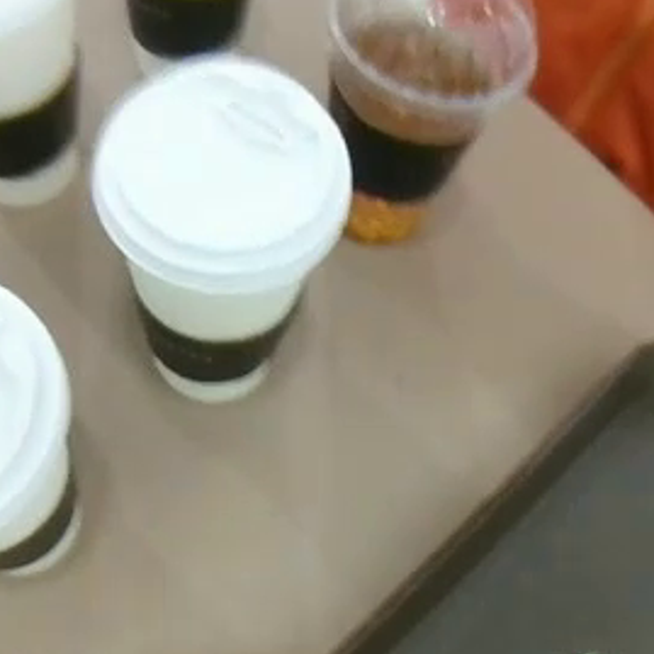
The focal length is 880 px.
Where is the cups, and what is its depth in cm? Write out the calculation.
Position in the image: (222, 210)
Opposite edges: (129, 262), (349, 177)
Span in pixels = sqrt((349 - 129)^2 + (262 - 177)^2) = 236 px
True span: about 8.1 cm
Distance from the camera = focal length * true span / span in pixels = 880 * 8.1 / 236 = 30.2 cm
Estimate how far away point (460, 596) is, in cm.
42.5
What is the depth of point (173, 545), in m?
0.416
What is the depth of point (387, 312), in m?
0.469
